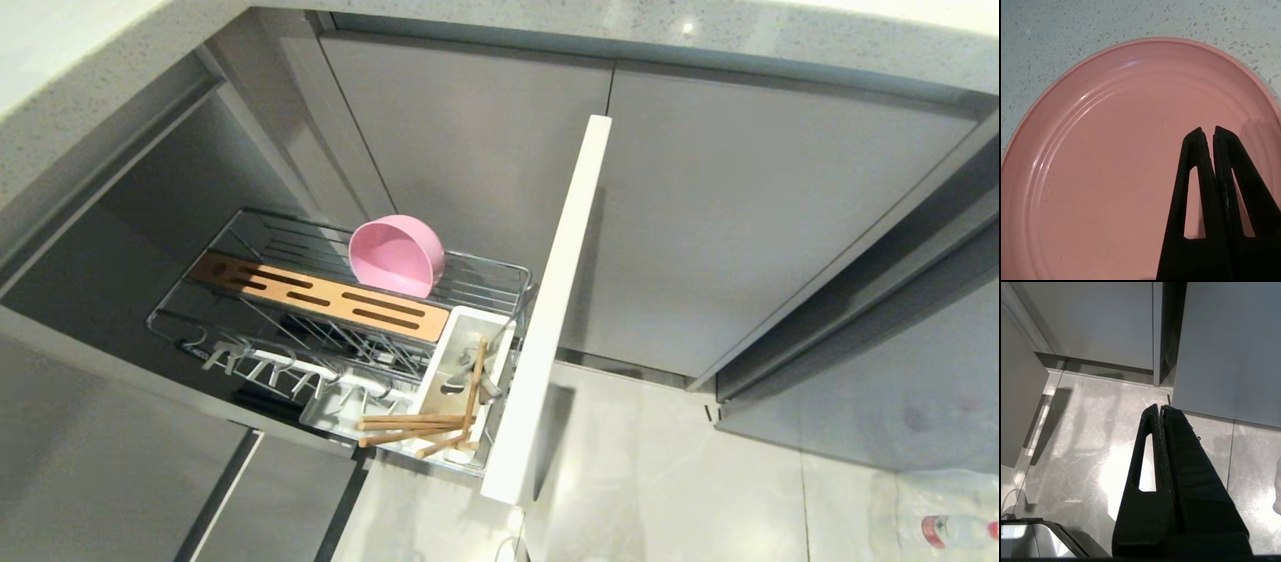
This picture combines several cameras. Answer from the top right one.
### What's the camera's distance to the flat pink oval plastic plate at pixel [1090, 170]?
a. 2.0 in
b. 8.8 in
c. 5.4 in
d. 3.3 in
b

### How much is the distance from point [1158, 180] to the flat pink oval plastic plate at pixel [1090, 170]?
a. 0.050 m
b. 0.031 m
a

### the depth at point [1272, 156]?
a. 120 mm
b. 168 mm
b

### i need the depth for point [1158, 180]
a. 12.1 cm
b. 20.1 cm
b

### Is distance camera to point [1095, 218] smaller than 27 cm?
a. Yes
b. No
a

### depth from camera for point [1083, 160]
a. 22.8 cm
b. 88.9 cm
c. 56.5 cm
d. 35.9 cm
a

